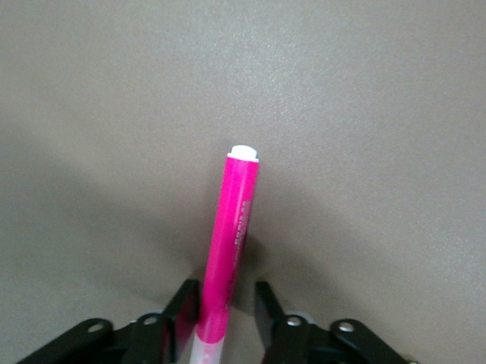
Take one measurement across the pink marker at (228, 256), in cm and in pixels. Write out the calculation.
Physical span ≈ 1.4 cm
Endpoints: (209, 253), (239, 258)
Span in pixels = √((239 - 209)² + (258 - 253)²) = 30 px
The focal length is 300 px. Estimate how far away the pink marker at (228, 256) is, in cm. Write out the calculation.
Distance from the camera = focal length × physical span / span in pixels = 300 × 1.4 / 30 = 14.0 cm
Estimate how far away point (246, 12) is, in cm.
13.6
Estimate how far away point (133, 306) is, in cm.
15.6
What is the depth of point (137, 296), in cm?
15.5
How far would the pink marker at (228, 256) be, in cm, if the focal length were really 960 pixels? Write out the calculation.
Distance from the camera = focal length × physical span / span in pixels = 960 × 1.4 / 30 = 44.8 cm
